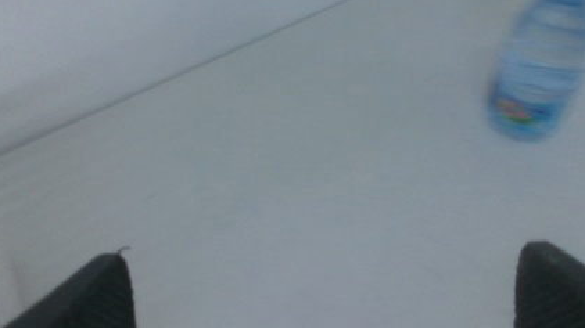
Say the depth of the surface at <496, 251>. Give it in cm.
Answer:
about 48.4 cm
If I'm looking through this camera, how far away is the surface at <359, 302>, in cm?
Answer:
about 47.4 cm
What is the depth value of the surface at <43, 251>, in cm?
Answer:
about 53.1 cm
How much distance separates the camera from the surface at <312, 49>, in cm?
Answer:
about 62.7 cm
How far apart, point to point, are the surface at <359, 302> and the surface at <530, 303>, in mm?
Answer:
about 372 mm
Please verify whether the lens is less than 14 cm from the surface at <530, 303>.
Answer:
yes
